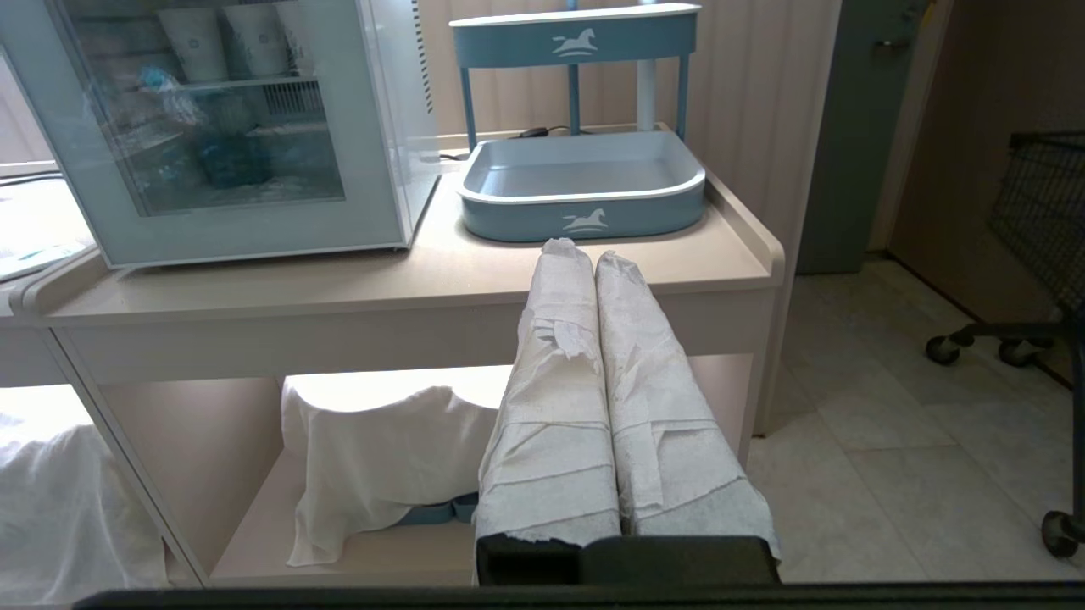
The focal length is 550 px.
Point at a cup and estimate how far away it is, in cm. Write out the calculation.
Pixel: (193, 43)
Edge pixels: (173, 49), (220, 39)
Span in pixels = √((220 − 173)² + (49 − 39)²) = 48 px
True span ≈ 5.2 cm
Depth = focal length × true span / span in pixels = 550 × 5.2 / 48 = 59.6 cm
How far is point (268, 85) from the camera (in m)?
0.602
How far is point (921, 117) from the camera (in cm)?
226.3
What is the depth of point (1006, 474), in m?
1.436
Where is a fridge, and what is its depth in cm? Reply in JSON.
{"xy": [235, 111], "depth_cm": 61.4}
